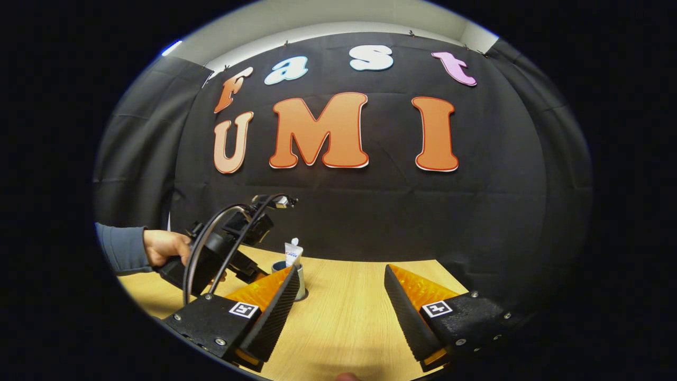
What's the distance to point 383,244 from the camera position, in cm? No need to be exact.
Answer:
Roughly 52 cm.
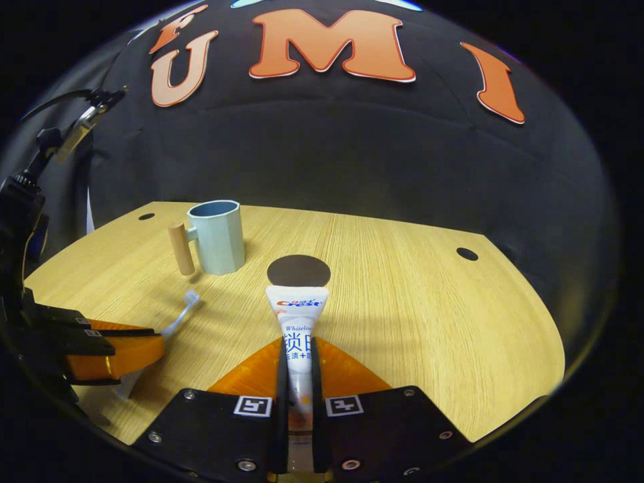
What's the distance to point 433,188 from the camera position, in cm? No need to be exact.
Answer:
Roughly 41 cm.
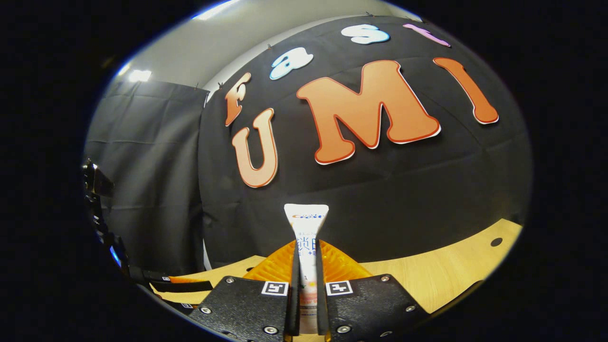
What's the distance to point 411,81 from the camera position, in cm? No need to be exact.
Answer:
Roughly 25 cm.
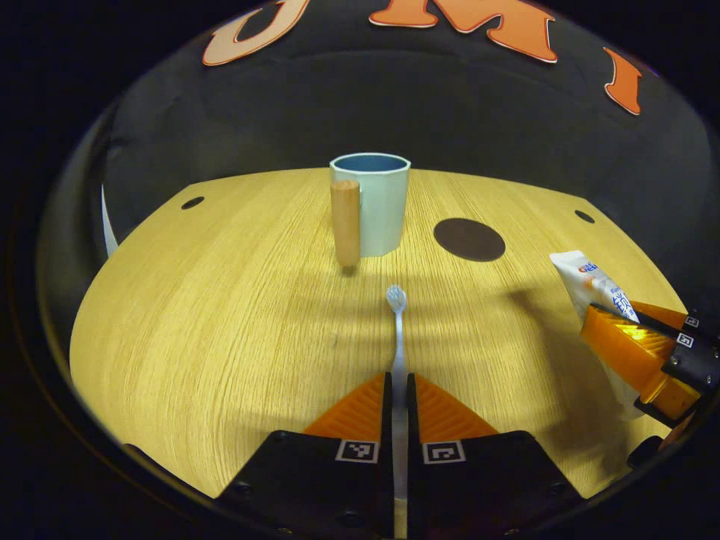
What's the distance to point 305,130 from the camera position, in cm? No need to be exact.
Answer:
Roughly 40 cm.
